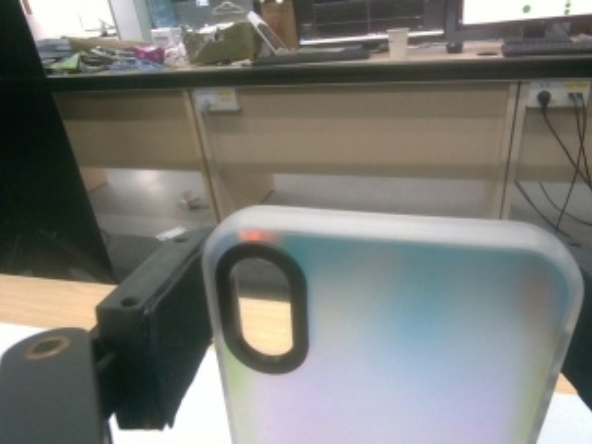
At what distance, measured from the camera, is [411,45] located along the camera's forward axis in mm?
1554

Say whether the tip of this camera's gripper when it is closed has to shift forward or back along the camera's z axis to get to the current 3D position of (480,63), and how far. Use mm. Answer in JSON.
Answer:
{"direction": "forward", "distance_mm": 792}

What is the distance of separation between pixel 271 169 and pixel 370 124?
45.5 cm

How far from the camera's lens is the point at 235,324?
79 millimetres

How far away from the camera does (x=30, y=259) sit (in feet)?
4.90

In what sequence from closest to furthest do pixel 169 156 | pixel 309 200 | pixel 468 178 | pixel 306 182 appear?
pixel 468 178 → pixel 169 156 → pixel 309 200 → pixel 306 182

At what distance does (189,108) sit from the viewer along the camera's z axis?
1.61m

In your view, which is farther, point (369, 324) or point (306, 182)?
point (306, 182)

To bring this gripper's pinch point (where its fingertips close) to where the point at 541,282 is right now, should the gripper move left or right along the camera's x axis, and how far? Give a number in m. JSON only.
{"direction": "right", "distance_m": 0.021}

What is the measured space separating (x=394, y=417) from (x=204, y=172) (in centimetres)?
173.8

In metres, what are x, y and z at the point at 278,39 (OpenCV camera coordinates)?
(-0.069, -0.754, 1.673)

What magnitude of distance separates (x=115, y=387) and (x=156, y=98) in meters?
1.73

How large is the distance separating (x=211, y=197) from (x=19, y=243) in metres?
0.70

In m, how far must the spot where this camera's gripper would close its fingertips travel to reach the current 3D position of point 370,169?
1.50

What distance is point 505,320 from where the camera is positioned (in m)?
0.07

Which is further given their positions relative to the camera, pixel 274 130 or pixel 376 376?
pixel 274 130

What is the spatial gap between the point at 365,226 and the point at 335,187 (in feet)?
7.39

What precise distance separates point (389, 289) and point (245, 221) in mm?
28

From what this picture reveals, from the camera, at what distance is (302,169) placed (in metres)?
1.64

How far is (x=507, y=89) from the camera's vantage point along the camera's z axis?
1270mm

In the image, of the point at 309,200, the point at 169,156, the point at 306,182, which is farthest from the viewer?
the point at 306,182

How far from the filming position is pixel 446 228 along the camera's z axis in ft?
0.21

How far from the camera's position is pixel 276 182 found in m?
2.44

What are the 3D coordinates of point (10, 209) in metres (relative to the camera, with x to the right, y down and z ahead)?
(-0.932, -0.039, 1.404)

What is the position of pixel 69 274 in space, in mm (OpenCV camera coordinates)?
(-792, 186, 1487)

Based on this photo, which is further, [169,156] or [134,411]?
[169,156]

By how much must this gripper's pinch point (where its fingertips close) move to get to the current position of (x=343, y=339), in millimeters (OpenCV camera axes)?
(-11, 15, -38)
